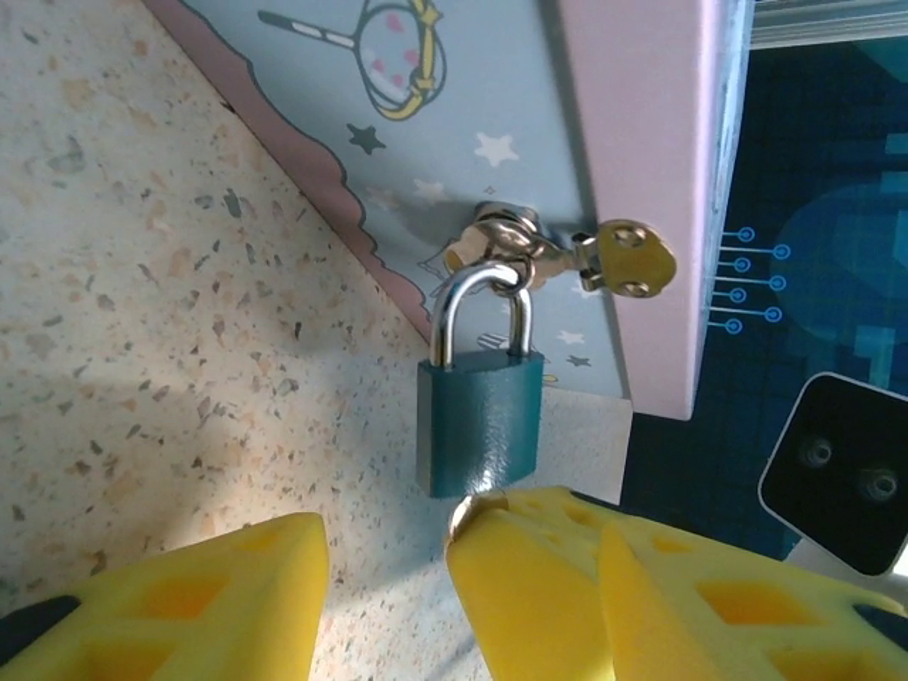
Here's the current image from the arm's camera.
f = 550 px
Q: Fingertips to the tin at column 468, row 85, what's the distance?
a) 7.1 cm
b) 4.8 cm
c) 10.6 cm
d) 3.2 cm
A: a) 7.1 cm
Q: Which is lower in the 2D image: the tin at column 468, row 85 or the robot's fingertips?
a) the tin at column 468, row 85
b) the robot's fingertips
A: b) the robot's fingertips
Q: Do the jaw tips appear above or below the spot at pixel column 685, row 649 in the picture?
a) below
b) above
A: b) above
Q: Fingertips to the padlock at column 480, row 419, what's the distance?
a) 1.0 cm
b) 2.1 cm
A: b) 2.1 cm
